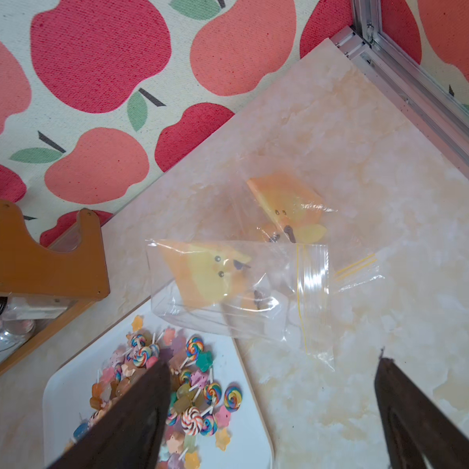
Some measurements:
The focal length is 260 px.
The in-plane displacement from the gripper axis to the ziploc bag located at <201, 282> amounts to 82 mm to the left and 106 mm down.
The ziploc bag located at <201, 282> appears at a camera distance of 308 mm.
